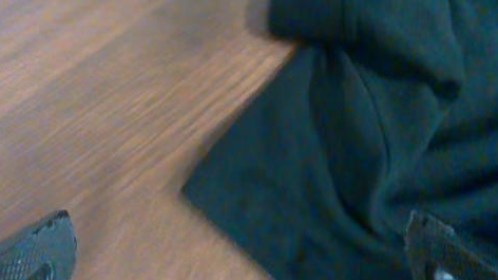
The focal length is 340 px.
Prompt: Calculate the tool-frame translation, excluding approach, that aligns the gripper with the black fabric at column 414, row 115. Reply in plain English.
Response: To center the black fabric at column 414, row 115 on the tool axis, the gripper moves 10.9cm to the right and 2.8cm down.

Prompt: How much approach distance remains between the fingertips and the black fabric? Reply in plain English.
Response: The along-axis distance from the fingertips to the black fabric works out to 12.2cm.

